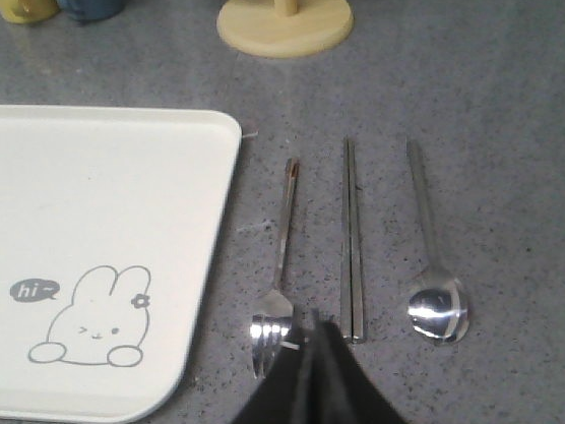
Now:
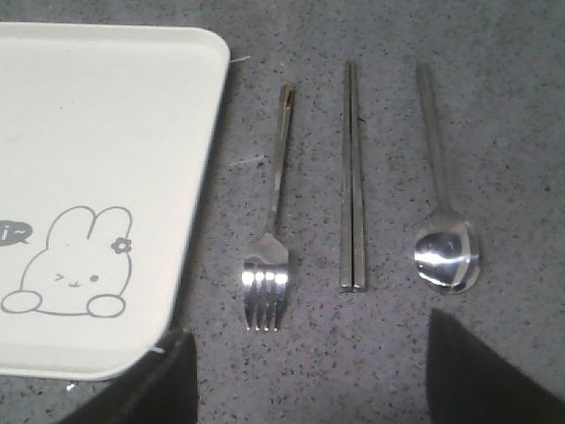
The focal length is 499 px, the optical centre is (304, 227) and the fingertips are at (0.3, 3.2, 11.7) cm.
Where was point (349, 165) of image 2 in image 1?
[347, 228]
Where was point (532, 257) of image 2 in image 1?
[517, 311]
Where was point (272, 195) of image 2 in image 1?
[278, 255]
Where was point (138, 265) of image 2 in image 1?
[155, 319]
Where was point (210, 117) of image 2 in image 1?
[223, 187]
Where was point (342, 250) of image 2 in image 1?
[342, 304]
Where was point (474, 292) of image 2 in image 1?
[464, 343]
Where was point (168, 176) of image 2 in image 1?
[184, 238]
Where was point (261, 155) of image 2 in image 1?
[268, 219]
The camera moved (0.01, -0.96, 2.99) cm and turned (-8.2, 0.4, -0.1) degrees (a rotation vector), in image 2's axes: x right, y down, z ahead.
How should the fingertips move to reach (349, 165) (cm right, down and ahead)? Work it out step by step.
In image 1: (347, 228)
Lens distortion: small
With the camera's turn undone = (347, 228) rotated by (8.2, -0.4, 0.1) degrees = (344, 156)
Shift in y = 156 - 165 = -9 px, too small to triangulate
Depth: about 31.9 cm
Right of the camera = (x - centre x) * depth / focal length = (349 - 304) * 31.9 / 499 = 2.9 cm
Down from the camera = (y - centre y) * depth / focal length = (165 - 227) * 31.9 / 499 = -4.0 cm
From the fingertips = (right, down, depth) - fingertips = (2.9, -4.0, 31.9) - (0.3, 3.2, 11.7) = (2.6, -7.2, 20.2) cm
Between the fingers? no
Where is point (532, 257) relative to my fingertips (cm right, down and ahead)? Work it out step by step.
In image 1: (517, 311)
Lens distortion: small
With the camera's turn undone = (517, 311) rotated by (8.2, -0.4, 0.1) degrees = (510, 239)
Shift in x = 510 - 532 = -22 px
Pixels from centre = 510 - 304 = 206 px
Depth = (focal length * move right - pixels from centre * move ahead) / shift = (499 * 0.01 - 206 * 2.99) / (-22) = (4.99 - 615.94) / (-22) = -610.95 / (-22) = 27.8 cm
Right of the camera = (x - centre x) * depth / focal length = (532 - 304) * 27.8 / 499 = 12.7 cm
Down from the camera = (y - centre y) * depth / focal length = (257 - 227) * 27.8 / 499 = 1.7 cm
From the fingertips = (right, down, depth) - fingertips = (12.7, 1.7, 27.8) - (0.3, 3.2, 11.7) = (12.4, -1.5, 16.1) cm
Between the fingers? no
